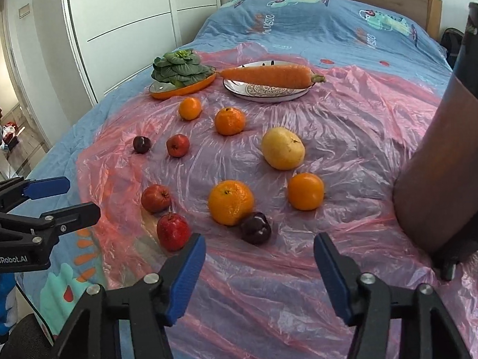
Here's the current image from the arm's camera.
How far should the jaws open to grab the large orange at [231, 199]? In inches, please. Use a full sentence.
The true width of the large orange at [231, 199] is 1.8 in.
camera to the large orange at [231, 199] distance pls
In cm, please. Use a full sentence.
Along the camera's viewing axis, the large orange at [231, 199] is 19.9 cm out.
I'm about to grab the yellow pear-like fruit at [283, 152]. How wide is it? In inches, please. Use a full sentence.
Measured across, the yellow pear-like fruit at [283, 152] comes to 1.9 in.
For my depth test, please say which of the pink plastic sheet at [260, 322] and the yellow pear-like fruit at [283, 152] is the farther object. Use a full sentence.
Looking at the pink plastic sheet at [260, 322] and the yellow pear-like fruit at [283, 152], the one further back is the yellow pear-like fruit.
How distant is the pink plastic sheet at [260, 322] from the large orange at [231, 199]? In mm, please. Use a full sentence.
Measured point to point, the large orange at [231, 199] and the pink plastic sheet at [260, 322] are 114 mm apart.
